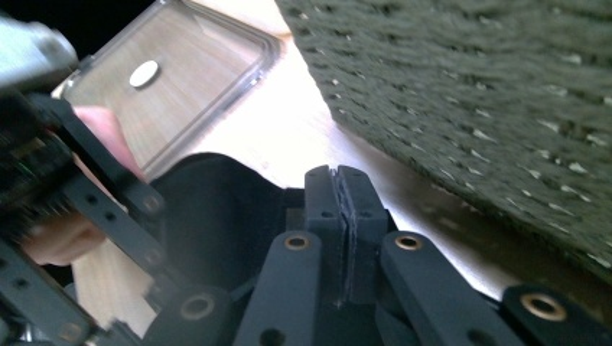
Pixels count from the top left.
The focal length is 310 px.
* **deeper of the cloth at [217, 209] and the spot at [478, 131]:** The cloth at [217, 209].
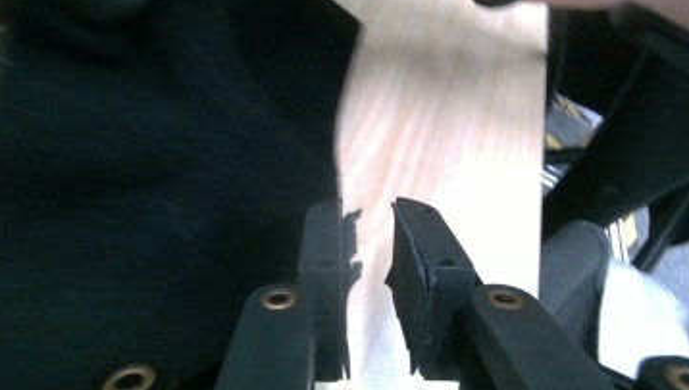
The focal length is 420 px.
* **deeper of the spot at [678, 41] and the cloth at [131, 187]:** The spot at [678, 41].
